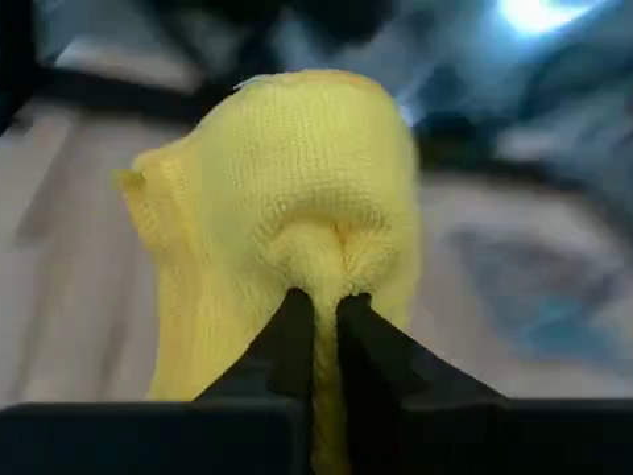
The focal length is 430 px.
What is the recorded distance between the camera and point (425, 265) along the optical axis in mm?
412

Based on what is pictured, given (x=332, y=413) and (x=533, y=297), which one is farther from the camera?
(x=533, y=297)

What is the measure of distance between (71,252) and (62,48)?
0.325 metres

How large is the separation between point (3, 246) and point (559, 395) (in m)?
0.427

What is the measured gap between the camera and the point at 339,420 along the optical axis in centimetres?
8.8

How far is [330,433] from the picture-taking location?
0.087m

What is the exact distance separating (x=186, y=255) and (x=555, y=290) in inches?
17.07

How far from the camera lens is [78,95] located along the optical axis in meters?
0.432

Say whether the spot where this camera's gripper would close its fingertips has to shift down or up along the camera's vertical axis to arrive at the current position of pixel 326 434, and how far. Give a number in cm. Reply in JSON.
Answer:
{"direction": "down", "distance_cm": 2.1}

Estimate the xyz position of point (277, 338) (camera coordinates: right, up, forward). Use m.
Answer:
(-0.007, -0.018, 0.076)

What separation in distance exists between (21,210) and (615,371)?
501mm

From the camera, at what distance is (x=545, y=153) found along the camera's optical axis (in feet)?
2.406

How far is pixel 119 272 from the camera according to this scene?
0.293 metres

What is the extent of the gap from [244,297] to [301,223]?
23 mm

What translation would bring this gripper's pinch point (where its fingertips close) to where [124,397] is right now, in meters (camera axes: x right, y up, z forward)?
(-0.109, -0.070, 0.122)

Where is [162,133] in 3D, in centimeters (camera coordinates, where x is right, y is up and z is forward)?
(-16.1, 10.8, 44.0)

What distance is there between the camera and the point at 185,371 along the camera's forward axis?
0.343ft

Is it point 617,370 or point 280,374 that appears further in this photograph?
point 617,370

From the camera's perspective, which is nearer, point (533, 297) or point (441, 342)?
point (441, 342)

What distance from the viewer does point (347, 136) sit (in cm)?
10.3

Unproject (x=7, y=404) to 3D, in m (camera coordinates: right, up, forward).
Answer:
(-0.160, -0.086, 0.209)

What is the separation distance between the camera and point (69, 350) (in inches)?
9.46

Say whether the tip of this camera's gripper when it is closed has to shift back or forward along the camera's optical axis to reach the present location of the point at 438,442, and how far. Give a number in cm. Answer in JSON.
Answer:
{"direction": "back", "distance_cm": 6.0}

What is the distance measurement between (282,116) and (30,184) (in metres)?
0.318

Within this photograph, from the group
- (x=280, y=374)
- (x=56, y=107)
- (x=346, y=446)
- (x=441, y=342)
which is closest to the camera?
(x=280, y=374)

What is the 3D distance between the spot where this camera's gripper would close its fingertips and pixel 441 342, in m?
0.261

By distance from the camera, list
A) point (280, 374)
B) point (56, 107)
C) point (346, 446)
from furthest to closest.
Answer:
point (56, 107)
point (346, 446)
point (280, 374)
